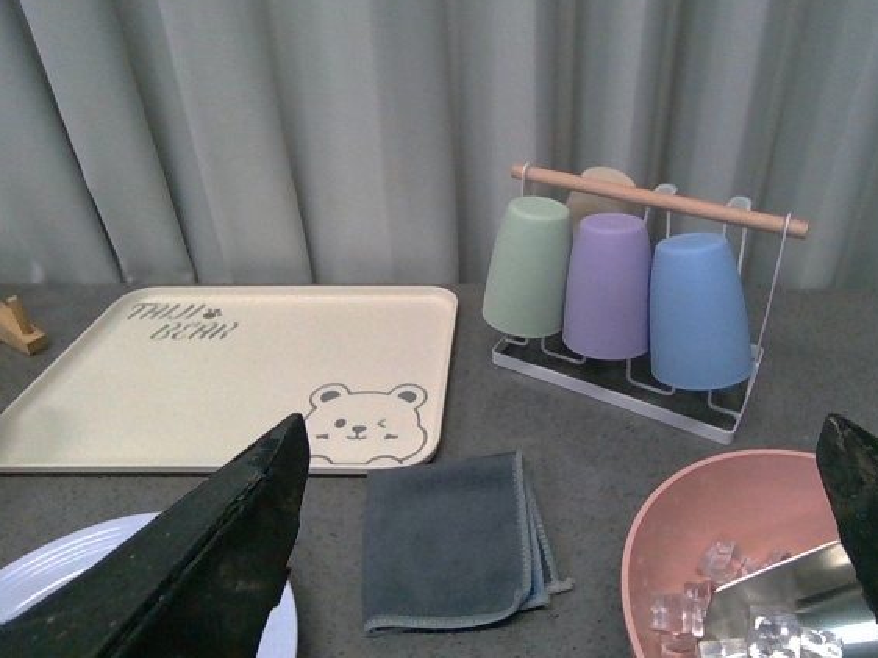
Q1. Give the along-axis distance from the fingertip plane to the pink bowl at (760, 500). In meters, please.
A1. 0.188 meters

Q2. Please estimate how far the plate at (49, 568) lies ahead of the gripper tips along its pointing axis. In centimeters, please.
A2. 17.7 centimeters

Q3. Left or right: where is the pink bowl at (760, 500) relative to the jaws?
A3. Right

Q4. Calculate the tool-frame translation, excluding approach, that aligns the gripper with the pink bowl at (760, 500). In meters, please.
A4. Right by 0.151 meters / down by 0.231 meters

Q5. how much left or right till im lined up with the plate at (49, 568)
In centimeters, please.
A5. Left by 29.8 centimeters

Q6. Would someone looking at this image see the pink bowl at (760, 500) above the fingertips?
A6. No

